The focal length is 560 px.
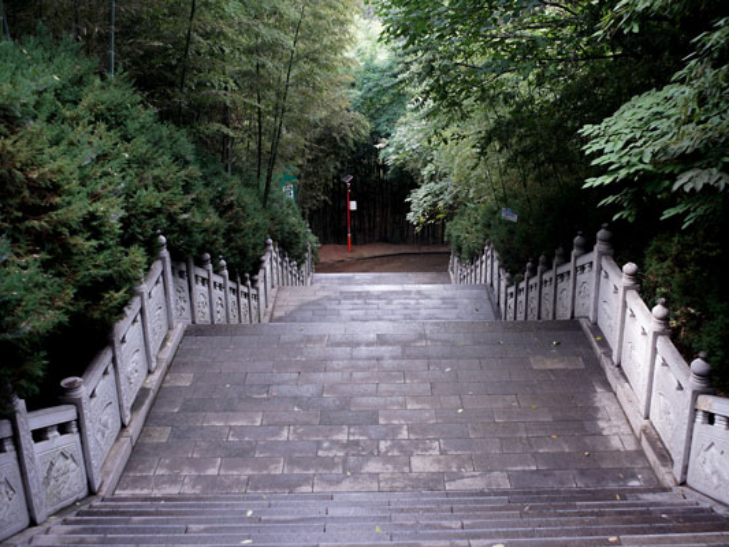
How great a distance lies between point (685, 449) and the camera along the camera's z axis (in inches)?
153

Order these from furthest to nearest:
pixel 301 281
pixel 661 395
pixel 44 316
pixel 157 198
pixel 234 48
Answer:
pixel 301 281, pixel 234 48, pixel 157 198, pixel 661 395, pixel 44 316

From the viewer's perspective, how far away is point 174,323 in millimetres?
6295

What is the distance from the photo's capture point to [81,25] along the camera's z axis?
6.61 m

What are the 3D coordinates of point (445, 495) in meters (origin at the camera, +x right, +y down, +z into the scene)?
(0.57, 1.56, 3.92)

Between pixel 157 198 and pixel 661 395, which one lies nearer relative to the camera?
pixel 661 395

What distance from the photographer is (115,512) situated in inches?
144

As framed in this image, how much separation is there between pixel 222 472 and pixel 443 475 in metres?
1.69

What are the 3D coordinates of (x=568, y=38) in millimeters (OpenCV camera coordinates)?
(2089, -2402, 5677)

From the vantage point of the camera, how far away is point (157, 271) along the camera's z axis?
5854mm

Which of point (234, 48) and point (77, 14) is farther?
point (234, 48)

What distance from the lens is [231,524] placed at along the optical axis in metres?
3.38

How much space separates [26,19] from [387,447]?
231 inches

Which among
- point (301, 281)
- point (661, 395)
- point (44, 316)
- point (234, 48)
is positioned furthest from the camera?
point (301, 281)

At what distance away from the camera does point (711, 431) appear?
3674 millimetres

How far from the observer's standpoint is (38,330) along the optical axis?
9.72 feet

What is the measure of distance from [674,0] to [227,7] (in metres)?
5.30

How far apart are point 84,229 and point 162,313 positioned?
229cm

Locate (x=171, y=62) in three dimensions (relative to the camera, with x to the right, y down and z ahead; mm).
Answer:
(-2514, -2762, 7471)

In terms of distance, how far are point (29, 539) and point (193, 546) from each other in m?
0.96

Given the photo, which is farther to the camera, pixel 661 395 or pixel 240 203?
pixel 240 203

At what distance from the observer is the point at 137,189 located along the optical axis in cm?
537

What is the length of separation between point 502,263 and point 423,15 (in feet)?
16.9
